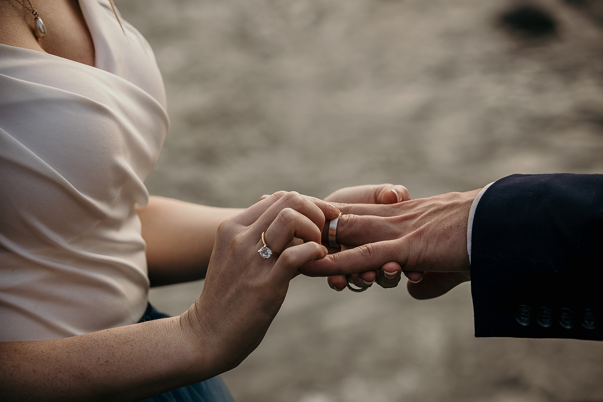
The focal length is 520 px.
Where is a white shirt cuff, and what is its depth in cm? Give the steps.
Position in the image: (472, 218)
Edges: (469, 264), (493, 181)
Size in pixels = sqrt((493 - 469)^2 + (264 - 181)^2) = 86 px
Actual size: about 7.3 cm
Distance from the camera = focal length * actual size / size in pixels = 520 * 7.3 / 86 = 44.1 cm
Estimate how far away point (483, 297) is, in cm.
42.6
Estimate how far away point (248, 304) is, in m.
0.386
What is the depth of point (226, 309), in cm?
39.1
